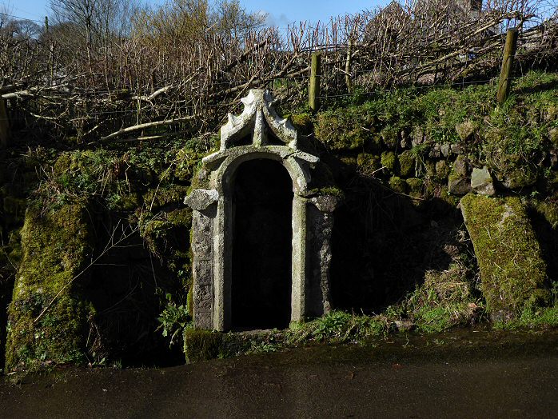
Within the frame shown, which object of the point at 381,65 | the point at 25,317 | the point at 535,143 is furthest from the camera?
the point at 381,65

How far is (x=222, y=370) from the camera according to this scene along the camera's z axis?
18.5ft

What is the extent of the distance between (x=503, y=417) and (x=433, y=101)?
5.34 meters

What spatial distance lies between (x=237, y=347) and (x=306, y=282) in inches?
40.5

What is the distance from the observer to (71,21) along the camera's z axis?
73.2 ft

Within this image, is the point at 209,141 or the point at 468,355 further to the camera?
the point at 209,141

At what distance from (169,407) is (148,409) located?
7.0 inches

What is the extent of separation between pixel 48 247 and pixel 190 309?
1.79 meters

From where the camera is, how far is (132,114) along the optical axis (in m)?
8.76

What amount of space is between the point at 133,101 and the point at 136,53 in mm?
891

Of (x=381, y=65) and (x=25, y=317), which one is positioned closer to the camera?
(x=25, y=317)

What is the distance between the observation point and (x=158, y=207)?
728 cm

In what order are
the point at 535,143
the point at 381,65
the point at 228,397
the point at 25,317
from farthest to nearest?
the point at 381,65
the point at 535,143
the point at 25,317
the point at 228,397

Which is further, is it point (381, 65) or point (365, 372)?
point (381, 65)

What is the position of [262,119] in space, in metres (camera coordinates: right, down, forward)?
(-0.18, -0.96, 6.02)

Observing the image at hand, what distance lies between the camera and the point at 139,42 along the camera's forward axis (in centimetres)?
1100

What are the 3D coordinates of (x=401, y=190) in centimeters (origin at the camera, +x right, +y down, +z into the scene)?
(170, -26, 780)

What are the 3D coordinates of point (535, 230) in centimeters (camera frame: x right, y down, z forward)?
(341, 28, 749)

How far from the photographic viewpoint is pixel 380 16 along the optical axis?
31.4 feet

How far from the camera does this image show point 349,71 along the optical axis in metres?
9.26

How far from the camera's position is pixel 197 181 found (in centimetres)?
620

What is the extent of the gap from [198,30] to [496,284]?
13.1 meters

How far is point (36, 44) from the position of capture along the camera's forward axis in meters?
9.30
